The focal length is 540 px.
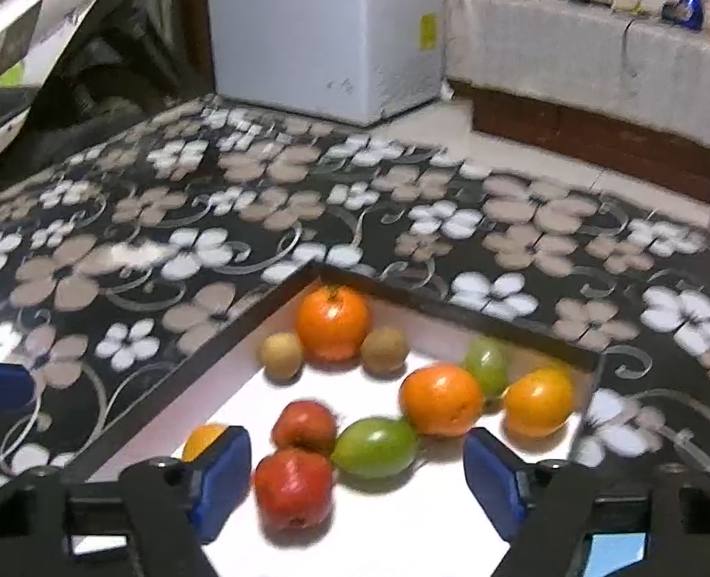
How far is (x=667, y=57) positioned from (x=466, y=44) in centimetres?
97.0

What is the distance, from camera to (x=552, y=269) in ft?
1.269

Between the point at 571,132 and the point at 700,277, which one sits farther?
the point at 571,132

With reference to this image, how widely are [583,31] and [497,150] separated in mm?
512

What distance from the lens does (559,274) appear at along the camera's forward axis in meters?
0.382

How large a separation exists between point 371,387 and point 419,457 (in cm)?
5.4

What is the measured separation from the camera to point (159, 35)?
1.255 m

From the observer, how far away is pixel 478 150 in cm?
179.0

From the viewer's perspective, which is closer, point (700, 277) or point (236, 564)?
point (236, 564)

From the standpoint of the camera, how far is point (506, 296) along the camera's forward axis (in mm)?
362

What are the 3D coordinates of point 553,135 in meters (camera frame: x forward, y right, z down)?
(1.726, 0.671, -0.522)

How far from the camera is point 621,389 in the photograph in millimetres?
285

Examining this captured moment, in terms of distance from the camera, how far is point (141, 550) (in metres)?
0.062

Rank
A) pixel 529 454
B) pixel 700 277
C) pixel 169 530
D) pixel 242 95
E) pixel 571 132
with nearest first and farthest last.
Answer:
pixel 169 530, pixel 529 454, pixel 700 277, pixel 571 132, pixel 242 95

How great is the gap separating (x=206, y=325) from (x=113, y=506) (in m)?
0.272

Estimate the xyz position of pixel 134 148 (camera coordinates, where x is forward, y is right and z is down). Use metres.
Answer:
(0.617, -0.268, -0.172)

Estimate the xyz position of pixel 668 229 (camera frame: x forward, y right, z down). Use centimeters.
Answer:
(43.7, 28.3, -5.5)

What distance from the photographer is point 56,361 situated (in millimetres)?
316

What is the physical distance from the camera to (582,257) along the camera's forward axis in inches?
15.76

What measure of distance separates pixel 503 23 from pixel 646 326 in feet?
5.201

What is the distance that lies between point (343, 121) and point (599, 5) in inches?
41.50

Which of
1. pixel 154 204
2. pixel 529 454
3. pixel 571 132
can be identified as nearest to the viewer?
pixel 529 454

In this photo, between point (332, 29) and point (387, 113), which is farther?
point (387, 113)
